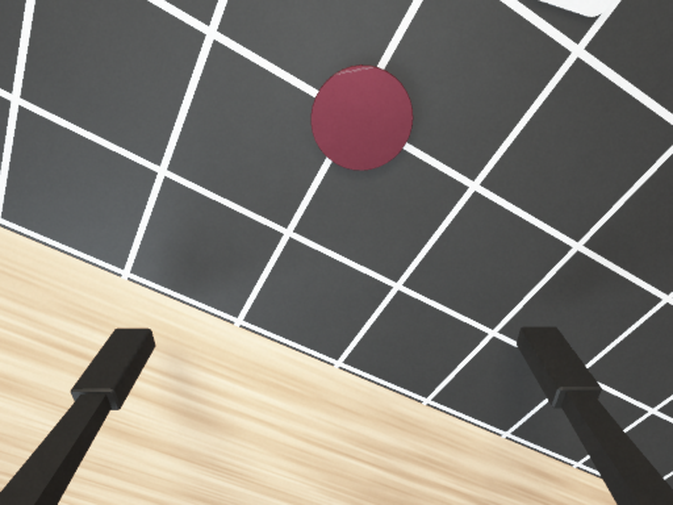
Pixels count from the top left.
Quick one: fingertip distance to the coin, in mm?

61

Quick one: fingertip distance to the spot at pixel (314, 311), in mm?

14

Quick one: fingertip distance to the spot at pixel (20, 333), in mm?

109

